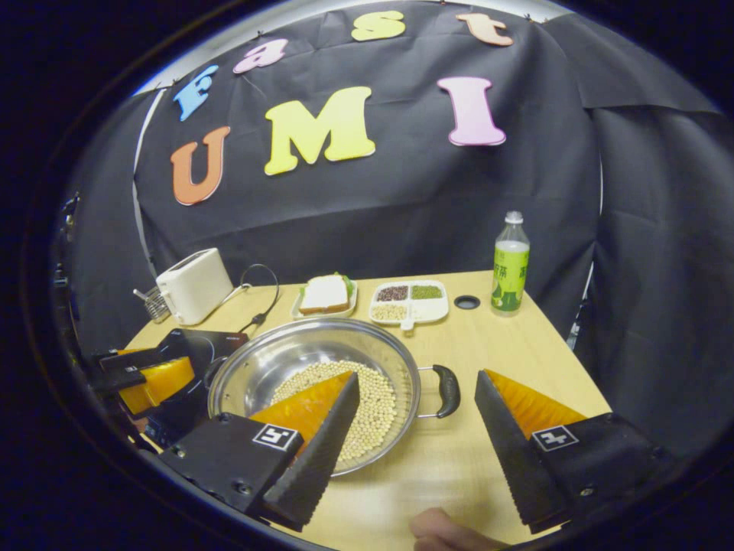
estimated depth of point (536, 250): 641 mm.
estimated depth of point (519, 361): 291 mm.
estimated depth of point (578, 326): 684 mm.
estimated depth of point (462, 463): 173 mm.
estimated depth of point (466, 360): 329 mm.
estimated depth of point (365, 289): 617 mm.
